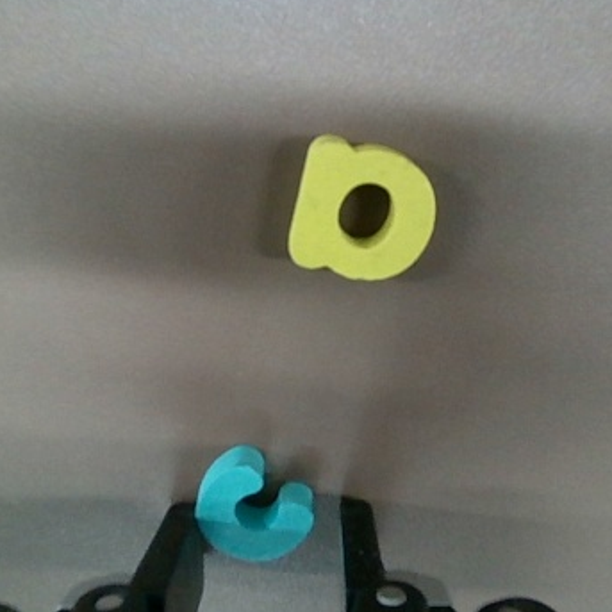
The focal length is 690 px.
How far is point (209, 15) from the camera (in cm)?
12.0
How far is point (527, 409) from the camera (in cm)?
14.7
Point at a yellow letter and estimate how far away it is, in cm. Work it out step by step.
Position in the image: (336, 166)
Opposite edges: (299, 196), (433, 227)
Span in the image = √((433 - 299)² + (227 - 196)²) = 138 px
Physical span ≈ 2.5 cm
Depth = focal length × physical span / span in the image = 690 × 2.5 / 138 = 12.5 cm
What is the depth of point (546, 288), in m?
0.137
